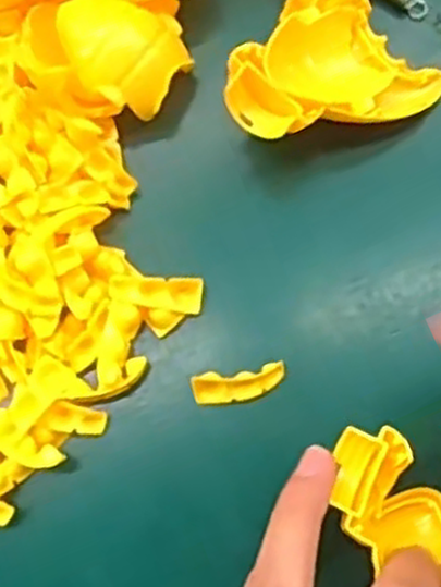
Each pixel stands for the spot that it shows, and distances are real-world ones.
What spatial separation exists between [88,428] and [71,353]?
0.080 ft

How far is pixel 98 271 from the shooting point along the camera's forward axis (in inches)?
11.01

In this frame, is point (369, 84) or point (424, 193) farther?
point (424, 193)

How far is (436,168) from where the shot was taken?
308 mm

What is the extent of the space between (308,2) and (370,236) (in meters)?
0.09

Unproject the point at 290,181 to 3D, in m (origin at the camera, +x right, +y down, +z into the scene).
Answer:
(0.026, -0.042, 0.318)

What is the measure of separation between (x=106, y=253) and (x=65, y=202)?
0.075 feet

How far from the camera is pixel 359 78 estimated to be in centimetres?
28.3

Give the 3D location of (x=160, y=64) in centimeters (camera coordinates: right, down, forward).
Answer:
(-2.0, -7.6, 28.5)

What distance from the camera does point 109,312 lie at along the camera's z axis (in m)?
0.28

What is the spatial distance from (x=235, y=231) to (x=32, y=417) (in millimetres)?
102

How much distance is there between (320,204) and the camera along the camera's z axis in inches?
12.46

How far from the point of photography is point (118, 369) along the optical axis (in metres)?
0.27

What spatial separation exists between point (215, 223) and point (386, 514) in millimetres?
125

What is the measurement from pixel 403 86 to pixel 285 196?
2.36 inches

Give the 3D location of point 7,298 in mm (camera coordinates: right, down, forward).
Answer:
(-66, 2, 268)

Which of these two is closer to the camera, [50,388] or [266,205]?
[50,388]

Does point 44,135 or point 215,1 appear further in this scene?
point 215,1

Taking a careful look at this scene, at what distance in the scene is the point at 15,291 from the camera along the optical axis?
0.27 meters

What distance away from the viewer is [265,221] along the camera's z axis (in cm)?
31.7

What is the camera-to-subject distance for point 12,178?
0.28 metres
